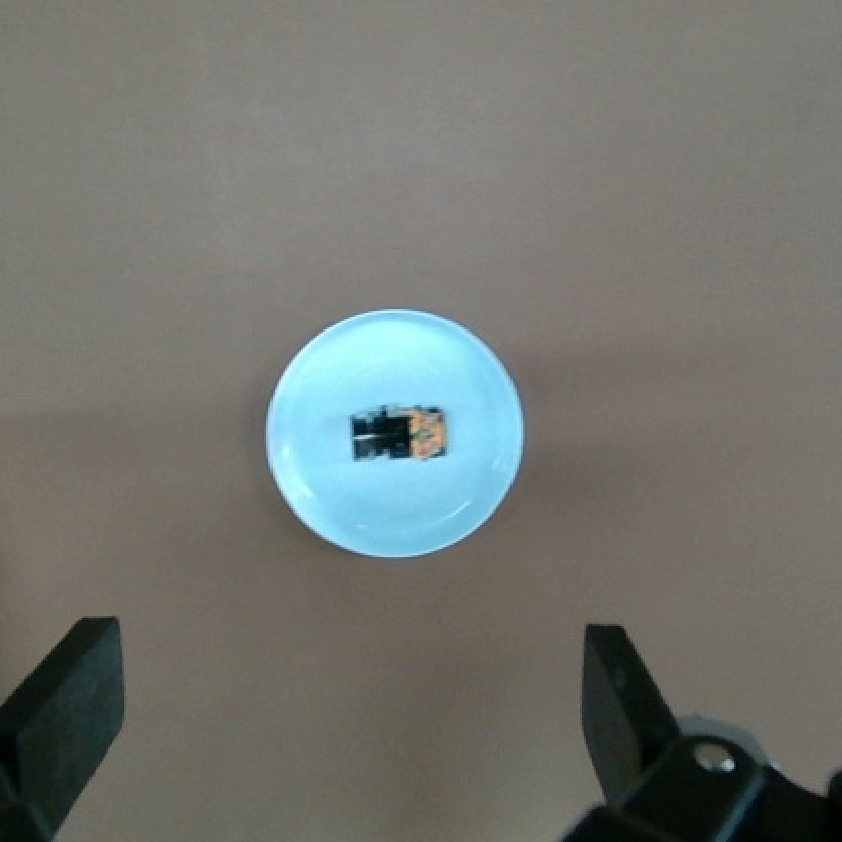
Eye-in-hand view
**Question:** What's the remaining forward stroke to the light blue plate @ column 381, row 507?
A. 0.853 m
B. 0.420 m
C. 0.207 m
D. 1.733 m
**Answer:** B

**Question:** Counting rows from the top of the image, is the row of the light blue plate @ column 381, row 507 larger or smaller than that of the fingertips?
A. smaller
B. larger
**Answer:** A

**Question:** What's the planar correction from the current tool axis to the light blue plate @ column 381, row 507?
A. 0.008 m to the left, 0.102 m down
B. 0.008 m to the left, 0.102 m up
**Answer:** A

